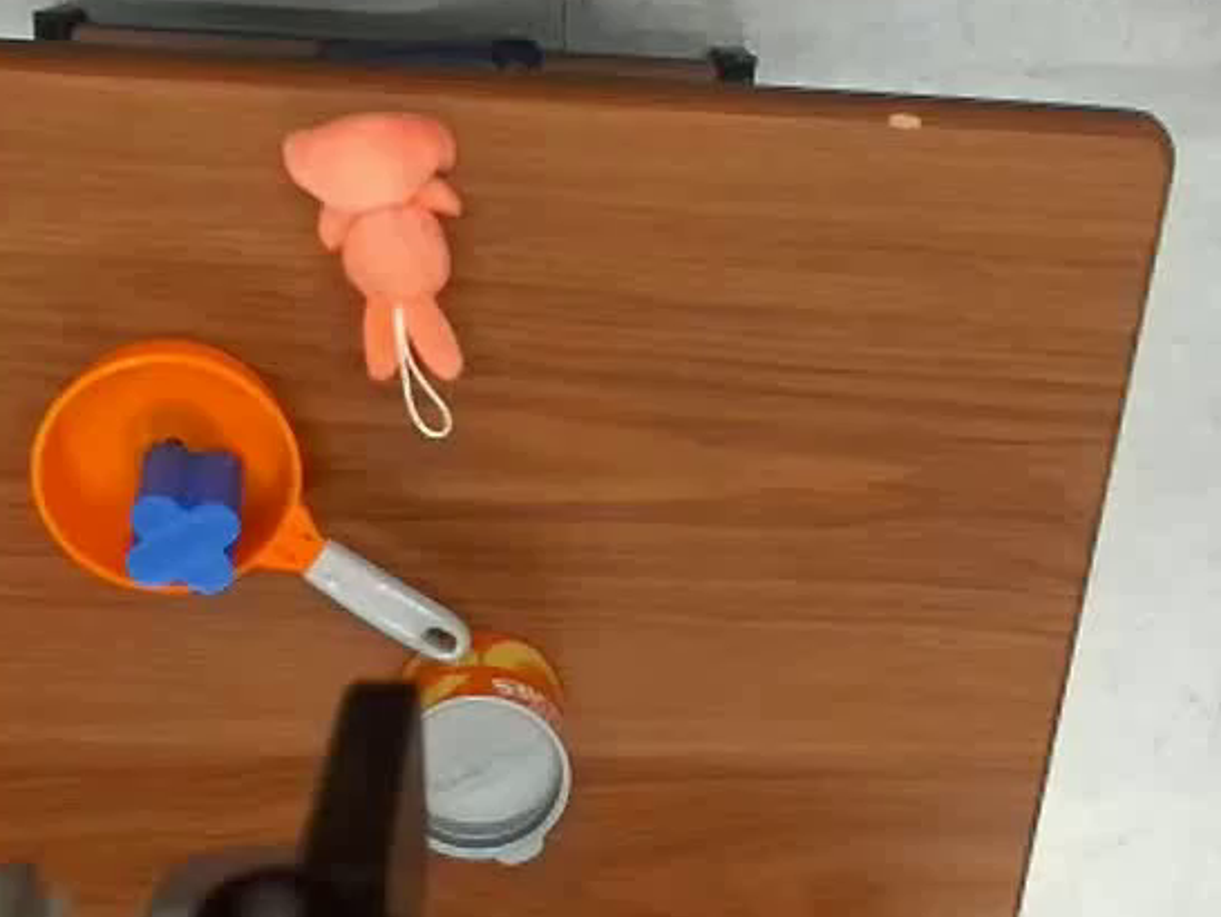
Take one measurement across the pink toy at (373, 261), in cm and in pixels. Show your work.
Real size ≈ 8.3 cm
Edges: (373, 115), (373, 376)
Size in pixels = 376 − 115 = 261 px
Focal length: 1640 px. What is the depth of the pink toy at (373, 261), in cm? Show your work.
Distance = focal length × real size / size in pixels = 1640 × 8.3 / 261 = 52.2 cm
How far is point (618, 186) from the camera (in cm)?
54.5
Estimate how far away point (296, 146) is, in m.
0.526
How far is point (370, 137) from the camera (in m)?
0.513
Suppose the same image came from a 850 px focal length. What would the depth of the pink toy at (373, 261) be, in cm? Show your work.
Distance = focal length × real size / size in pixels = 850 × 8.3 / 261 = 27.0 cm
